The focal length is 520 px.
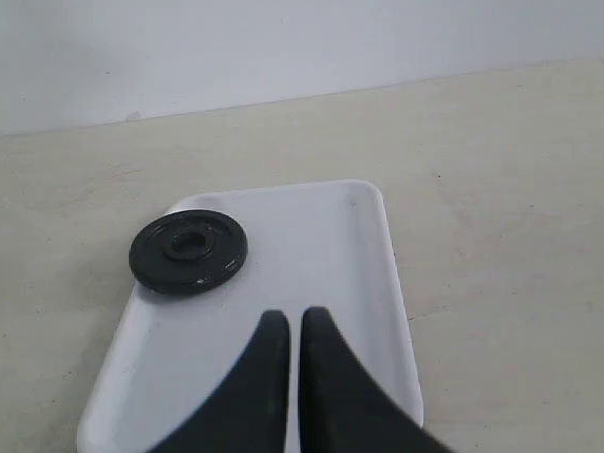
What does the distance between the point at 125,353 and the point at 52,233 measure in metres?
0.194

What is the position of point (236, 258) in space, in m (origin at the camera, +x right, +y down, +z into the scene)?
(-0.050, 0.024, 0.398)

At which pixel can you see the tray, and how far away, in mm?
(366,281), 382 mm

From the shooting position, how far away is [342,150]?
543 mm

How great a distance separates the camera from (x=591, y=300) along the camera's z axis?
1.127 ft

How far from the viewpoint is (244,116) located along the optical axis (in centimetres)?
64.5

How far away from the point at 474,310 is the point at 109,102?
0.518 m

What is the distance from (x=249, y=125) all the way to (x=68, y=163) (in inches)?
8.46

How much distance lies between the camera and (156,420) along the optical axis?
31.1 centimetres

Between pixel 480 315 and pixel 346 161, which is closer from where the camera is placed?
pixel 480 315

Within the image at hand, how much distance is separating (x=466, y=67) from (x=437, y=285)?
37.9 centimetres

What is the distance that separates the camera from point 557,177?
0.455m

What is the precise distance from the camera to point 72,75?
0.632 m

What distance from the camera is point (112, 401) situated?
323mm

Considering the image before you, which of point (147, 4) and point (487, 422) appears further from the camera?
point (147, 4)

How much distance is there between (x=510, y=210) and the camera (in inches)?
16.82

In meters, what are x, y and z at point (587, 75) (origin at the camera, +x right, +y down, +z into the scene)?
(0.332, -0.176, 0.609)
